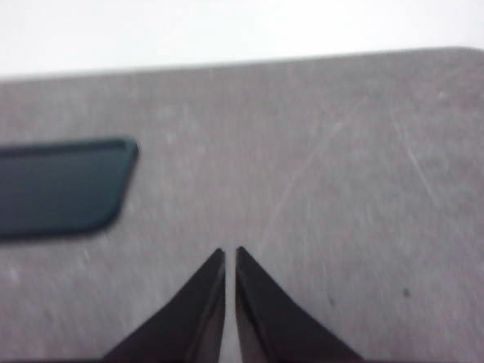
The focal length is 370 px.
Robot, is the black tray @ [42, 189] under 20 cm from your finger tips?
No.
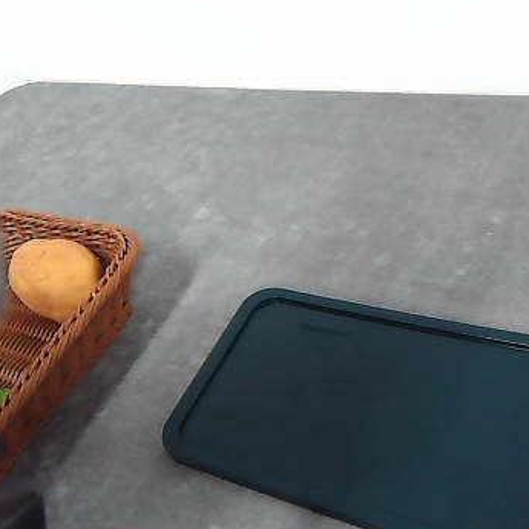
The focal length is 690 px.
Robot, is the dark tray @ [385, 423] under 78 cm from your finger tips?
Yes.
